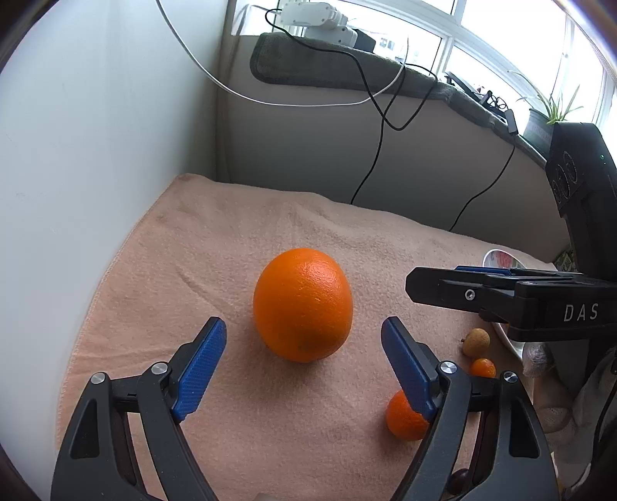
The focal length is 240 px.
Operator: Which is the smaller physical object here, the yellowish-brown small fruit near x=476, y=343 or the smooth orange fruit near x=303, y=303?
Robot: The yellowish-brown small fruit.
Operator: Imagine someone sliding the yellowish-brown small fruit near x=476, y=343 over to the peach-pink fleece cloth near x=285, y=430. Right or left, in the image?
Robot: Left.
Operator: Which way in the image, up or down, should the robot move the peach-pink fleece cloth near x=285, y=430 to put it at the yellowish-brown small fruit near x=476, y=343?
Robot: Up.
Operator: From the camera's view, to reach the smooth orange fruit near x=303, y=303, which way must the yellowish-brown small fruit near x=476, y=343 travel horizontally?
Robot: Left.
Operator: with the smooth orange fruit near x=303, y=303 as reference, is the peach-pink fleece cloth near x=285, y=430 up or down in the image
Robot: Down.
